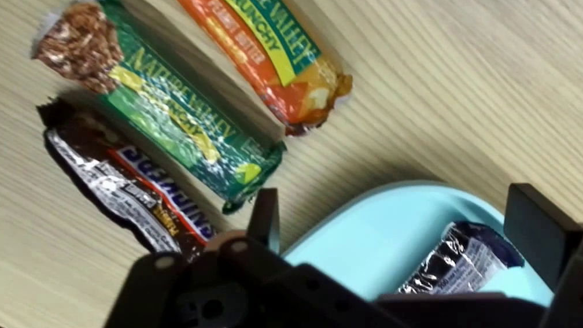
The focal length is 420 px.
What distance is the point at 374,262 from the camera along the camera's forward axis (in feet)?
0.899

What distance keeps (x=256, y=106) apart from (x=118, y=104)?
0.230ft

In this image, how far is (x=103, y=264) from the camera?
28.6 centimetres

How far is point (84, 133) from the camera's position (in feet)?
0.725

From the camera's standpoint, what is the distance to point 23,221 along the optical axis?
27.5 centimetres

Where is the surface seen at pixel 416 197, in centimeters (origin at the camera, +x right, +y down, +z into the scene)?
(7.5, 2.0, 25.1)

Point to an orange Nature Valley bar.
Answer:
(251, 38)

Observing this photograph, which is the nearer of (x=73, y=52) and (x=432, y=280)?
(x=73, y=52)

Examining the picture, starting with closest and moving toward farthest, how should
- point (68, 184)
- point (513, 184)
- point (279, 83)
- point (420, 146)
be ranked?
point (513, 184)
point (279, 83)
point (420, 146)
point (68, 184)

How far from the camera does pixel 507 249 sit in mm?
241

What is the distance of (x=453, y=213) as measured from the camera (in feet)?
0.822

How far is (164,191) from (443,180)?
0.163 metres

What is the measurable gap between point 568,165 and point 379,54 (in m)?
0.132

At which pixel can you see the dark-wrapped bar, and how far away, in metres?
(462,264), 0.244 metres

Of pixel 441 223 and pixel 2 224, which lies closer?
pixel 441 223

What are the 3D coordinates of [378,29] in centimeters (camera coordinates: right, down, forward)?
(4.5, -7.0, 21.6)

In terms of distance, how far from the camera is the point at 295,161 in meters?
0.249

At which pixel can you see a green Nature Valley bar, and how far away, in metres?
(176, 107), 0.214 metres

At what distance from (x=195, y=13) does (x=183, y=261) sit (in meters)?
0.128

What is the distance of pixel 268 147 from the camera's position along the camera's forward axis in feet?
0.762
